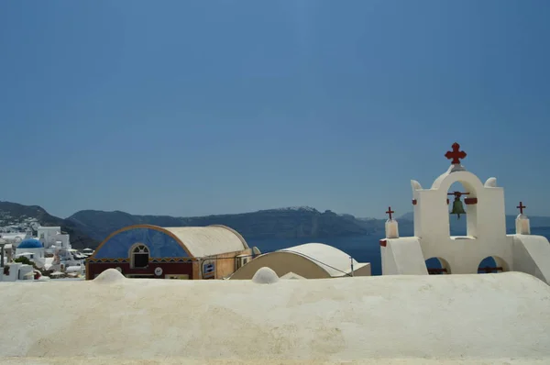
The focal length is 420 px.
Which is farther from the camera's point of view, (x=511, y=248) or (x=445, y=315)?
(x=511, y=248)

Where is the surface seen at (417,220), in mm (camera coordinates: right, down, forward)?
(4940, 1319, 14398)

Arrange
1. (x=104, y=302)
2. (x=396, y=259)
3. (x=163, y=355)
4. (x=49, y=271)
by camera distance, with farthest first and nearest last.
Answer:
(x=49, y=271) → (x=396, y=259) → (x=104, y=302) → (x=163, y=355)

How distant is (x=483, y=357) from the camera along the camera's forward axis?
7.93 meters

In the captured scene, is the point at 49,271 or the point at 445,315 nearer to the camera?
the point at 445,315

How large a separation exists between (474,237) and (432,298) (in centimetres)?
597

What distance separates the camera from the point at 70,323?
912 centimetres

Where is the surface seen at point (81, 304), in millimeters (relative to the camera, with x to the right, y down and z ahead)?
(-4558, 2855, 9766)

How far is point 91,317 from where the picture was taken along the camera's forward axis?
923 centimetres

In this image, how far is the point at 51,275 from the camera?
181ft

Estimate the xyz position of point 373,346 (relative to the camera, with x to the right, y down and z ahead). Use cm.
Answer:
(193, 321, 815)

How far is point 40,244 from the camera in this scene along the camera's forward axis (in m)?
71.5

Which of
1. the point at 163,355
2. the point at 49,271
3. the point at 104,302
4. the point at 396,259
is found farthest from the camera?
the point at 49,271

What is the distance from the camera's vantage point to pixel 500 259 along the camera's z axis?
47.2ft

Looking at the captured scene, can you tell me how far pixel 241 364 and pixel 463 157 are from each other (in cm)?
1079

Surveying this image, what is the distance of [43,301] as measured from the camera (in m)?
10.0

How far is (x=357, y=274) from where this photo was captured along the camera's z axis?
21.5 meters

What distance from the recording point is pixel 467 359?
7855mm

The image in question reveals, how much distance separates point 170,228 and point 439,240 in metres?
16.7

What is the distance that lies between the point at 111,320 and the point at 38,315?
72.8 inches

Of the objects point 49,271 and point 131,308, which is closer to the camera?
point 131,308

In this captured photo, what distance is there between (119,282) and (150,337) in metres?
2.74

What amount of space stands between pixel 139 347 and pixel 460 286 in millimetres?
7437
